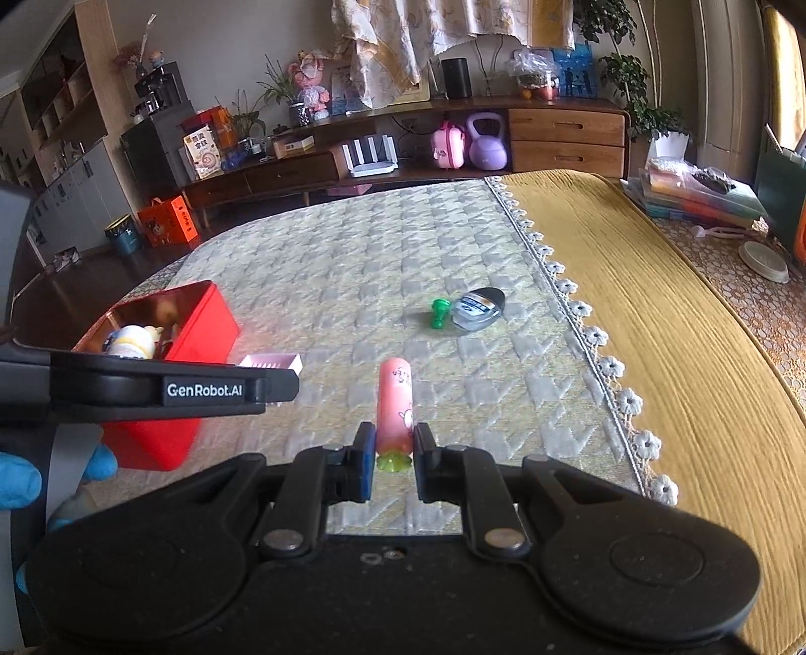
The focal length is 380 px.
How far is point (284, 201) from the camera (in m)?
2.091
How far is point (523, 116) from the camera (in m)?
1.266
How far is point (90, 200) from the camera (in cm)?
233.3
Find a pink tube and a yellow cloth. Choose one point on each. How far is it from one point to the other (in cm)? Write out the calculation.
Pink tube: pixel (396, 419), depth ≈ 14.1 cm
Yellow cloth: pixel (664, 315), depth ≈ 27.5 cm
Difference in the image plane ≈ 24.8 cm
Depth difference = 27.5 − 14.1 = 13.4 cm
Distance = √(difference in the image plane² + depth difference²) = √(24.8² + 13.4²) = 28.2 cm
